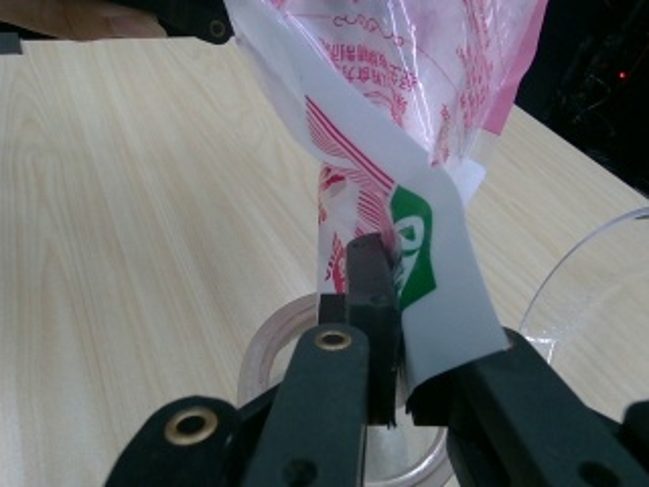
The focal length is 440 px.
Checking the spot at pixel (x=568, y=151) against the spot at pixel (x=325, y=441), the farther from the camera turns out to be the spot at pixel (x=568, y=151).
The spot at pixel (x=47, y=412) sits 22 centimeters from the camera.
Out of the spot at pixel (x=396, y=181) and the spot at pixel (x=633, y=163), closest to the camera is the spot at pixel (x=396, y=181).
In camera coordinates, the spot at pixel (x=485, y=408) has a depth of 6 centimeters.
The spot at pixel (x=510, y=370) has a depth from the camera of 6 centimeters.
distance from the spot at pixel (x=633, y=163) to the spot at pixel (x=325, y=441) is roughly 180 centimeters
Measured in 3D, the distance from the spot at pixel (x=396, y=181) to the spot at pixel (x=510, y=370) is 4 centimeters.
